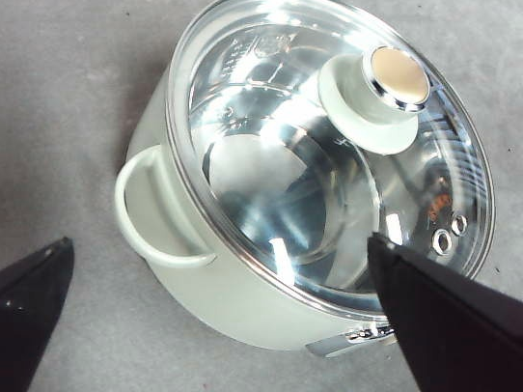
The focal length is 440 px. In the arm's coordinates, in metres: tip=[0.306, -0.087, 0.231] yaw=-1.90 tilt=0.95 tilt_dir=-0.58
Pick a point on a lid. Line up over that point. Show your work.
Lid: at (330, 151)
Spot straight below the gripper: (119, 355)
Offset right in the image ≈ 0.170 m
Offset up in the image ≈ 0.179 m
Image right, in the arm's axes = (cos(yaw), sin(yaw)) = (cos(-1.90), sin(-1.90)) = (-0.323, -0.946)
Image up, in the arm's axes = (-sin(yaw), cos(yaw)) = (0.946, -0.323)
Move = offset right × image right + offset up × image up = 0.170 × (-0.323, -0.946) + 0.179 × (0.946, -0.323) = (0.114, -0.219) m
New position = tip + move = (0.306, -0.087) + (0.114, -0.219) = (0.420, -0.306) m
Length of the move = √(0.114² + (-0.219)²) = 0.247 m
Already lined up (within 0.02 m)? 0.247 ≥ 0.02, so no
